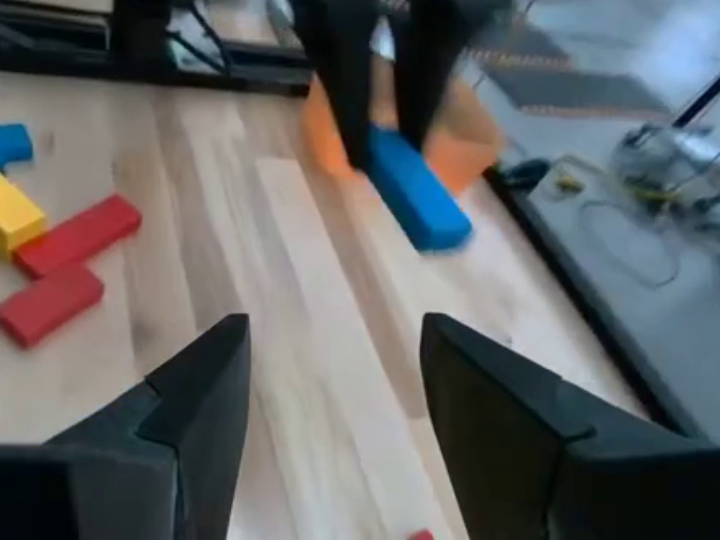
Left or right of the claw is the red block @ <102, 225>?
left

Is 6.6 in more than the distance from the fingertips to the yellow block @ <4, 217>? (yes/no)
no

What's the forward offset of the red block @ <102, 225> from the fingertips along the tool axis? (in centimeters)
26.5

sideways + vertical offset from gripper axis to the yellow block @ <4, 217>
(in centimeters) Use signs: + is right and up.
-19.2, -4.7

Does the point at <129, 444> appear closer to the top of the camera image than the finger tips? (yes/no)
no

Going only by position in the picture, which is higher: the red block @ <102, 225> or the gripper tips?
the red block @ <102, 225>

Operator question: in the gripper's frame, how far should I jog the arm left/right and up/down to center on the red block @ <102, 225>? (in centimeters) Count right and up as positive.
-14.1, -6.4

